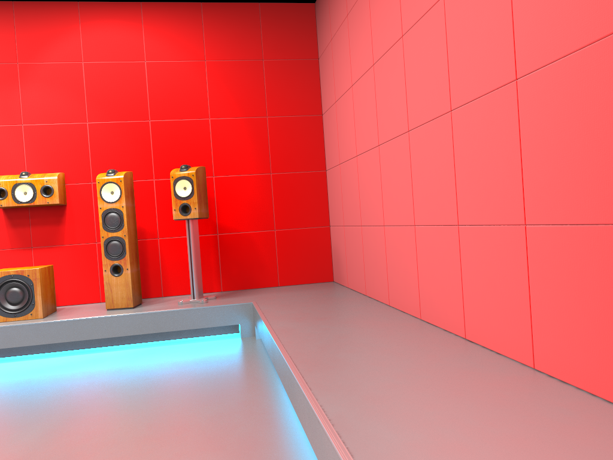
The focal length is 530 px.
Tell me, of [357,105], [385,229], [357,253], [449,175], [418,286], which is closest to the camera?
[449,175]

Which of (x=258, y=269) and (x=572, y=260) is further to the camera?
(x=258, y=269)

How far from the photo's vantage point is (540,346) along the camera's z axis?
1794 mm

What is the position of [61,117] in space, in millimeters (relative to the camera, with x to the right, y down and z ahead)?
(-2011, -923, 4366)

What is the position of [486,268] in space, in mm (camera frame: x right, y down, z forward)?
(715, 153, 2109)

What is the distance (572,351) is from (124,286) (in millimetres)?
3175

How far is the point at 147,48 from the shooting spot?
14.7 feet

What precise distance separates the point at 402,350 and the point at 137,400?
4.33 feet

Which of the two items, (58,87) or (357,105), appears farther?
(58,87)

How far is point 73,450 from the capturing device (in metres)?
2.04

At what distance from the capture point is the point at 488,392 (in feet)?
5.40

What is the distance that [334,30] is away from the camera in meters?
4.15

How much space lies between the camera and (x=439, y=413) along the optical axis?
4.91ft

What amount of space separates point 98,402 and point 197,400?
0.50 metres

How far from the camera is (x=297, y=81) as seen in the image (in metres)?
4.72

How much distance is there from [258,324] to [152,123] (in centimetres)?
211

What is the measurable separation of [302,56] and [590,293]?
373 centimetres

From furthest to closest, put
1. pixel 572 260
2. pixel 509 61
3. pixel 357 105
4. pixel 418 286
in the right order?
1. pixel 357 105
2. pixel 418 286
3. pixel 509 61
4. pixel 572 260

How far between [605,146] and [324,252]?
11.2ft

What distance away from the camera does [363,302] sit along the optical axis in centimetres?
354

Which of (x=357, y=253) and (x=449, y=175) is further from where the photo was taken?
(x=357, y=253)

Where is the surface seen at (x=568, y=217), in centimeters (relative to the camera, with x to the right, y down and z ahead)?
(79, -4, 161)

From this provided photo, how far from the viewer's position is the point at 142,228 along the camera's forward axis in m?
4.49
